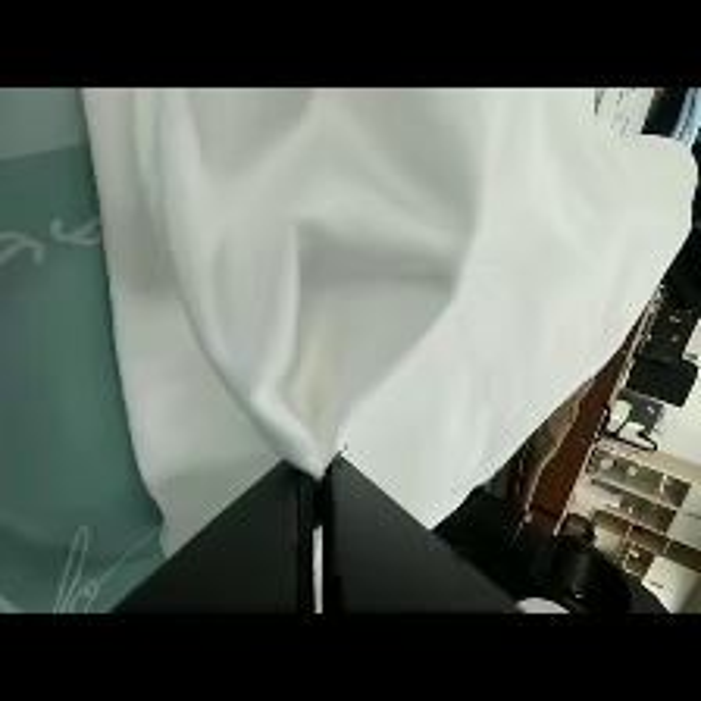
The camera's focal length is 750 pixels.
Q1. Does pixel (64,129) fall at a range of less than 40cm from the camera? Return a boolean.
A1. true

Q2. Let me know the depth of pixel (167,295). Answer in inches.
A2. 7.9in

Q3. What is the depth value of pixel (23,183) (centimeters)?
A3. 15.4cm

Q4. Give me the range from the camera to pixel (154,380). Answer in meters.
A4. 0.211m

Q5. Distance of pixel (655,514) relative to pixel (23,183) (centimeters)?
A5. 368.0cm

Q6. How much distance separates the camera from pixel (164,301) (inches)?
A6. 7.9in

